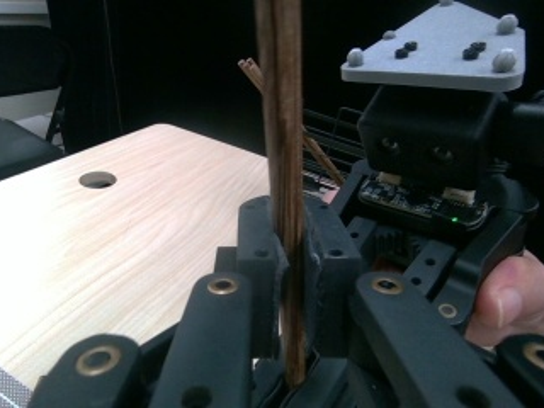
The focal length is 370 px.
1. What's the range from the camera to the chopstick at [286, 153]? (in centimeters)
The depth of the chopstick at [286, 153] is 8 cm.
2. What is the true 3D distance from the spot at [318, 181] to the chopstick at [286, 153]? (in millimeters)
The distance separating the spot at [318, 181] and the chopstick at [286, 153] is roughly 493 mm.
